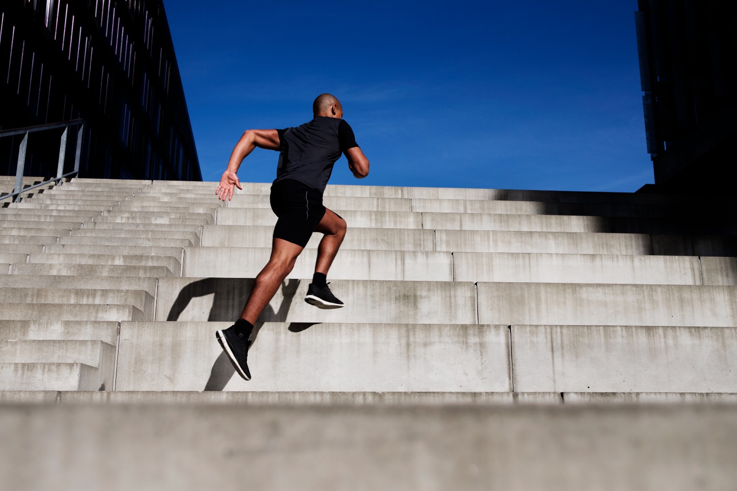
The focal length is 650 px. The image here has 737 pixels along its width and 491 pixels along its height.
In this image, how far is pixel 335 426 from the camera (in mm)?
1010

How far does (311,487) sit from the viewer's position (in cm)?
101

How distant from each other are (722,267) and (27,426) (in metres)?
5.74

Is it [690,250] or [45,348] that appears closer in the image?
[45,348]

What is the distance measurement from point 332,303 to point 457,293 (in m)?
1.18

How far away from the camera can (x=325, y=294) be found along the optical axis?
376 centimetres

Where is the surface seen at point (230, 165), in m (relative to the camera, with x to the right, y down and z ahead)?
(-0.77, -0.44, 3.61)

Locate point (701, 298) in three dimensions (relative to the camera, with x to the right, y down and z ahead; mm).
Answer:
(2349, 376, 4574)

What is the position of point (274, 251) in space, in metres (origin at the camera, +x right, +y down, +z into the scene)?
(-0.50, 0.03, 3.47)

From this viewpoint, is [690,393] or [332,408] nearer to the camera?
[332,408]

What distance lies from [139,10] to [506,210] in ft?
97.0

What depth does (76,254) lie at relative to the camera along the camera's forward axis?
5879 millimetres

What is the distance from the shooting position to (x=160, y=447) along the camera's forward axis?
1.00m

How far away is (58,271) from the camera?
18.0 ft

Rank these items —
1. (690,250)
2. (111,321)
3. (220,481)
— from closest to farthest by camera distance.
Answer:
1. (220,481)
2. (111,321)
3. (690,250)

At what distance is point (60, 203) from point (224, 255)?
15.3 feet

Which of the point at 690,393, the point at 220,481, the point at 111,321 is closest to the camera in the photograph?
the point at 220,481

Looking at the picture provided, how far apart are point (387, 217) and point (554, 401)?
4684 millimetres

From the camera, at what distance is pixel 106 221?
764cm

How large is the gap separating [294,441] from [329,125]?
9.73 feet

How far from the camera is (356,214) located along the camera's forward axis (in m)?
7.45

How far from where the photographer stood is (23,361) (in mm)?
3678

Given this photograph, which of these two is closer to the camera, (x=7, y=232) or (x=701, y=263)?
(x=701, y=263)
